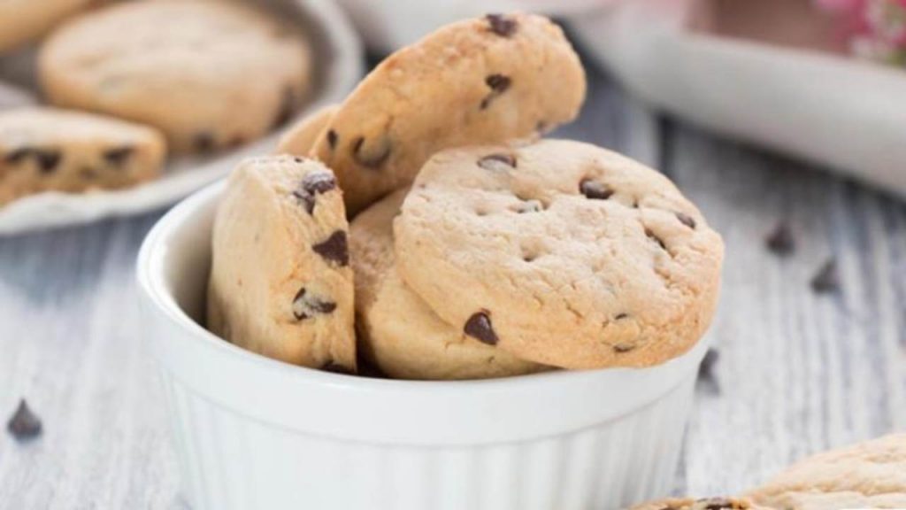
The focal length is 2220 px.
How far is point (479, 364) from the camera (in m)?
0.356
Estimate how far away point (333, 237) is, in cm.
35.3
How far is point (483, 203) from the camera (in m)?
0.366
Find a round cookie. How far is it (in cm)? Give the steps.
Position in the image: (561, 254)
Opposite edges: (401, 216), (716, 292)
Size in the image = √((716 − 401)² + (292 − 216)²) = 324 px
Physical size ≈ 5.2 cm
Depth = focal length × physical size / size in the image = 2220 × 5.2 / 324 = 35.6 cm
